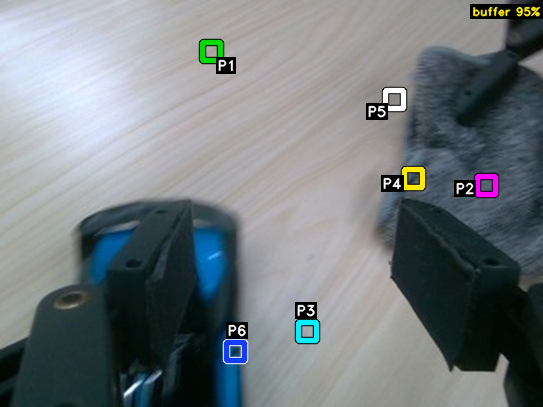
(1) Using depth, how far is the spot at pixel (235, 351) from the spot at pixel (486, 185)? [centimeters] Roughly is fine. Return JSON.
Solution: {"estimate_cm": 15}
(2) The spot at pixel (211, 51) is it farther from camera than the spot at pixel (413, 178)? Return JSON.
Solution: {"estimate": true}
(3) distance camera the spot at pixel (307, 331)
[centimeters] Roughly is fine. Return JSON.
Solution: {"estimate_cm": 17}
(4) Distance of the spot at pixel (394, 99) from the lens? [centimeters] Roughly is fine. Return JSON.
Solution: {"estimate_cm": 28}
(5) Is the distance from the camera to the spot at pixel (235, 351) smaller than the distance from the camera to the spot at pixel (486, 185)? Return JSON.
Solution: {"estimate": true}
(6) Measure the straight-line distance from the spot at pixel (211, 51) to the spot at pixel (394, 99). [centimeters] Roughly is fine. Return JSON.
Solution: {"estimate_cm": 15}
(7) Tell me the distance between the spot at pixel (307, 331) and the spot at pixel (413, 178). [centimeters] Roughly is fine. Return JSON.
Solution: {"estimate_cm": 10}
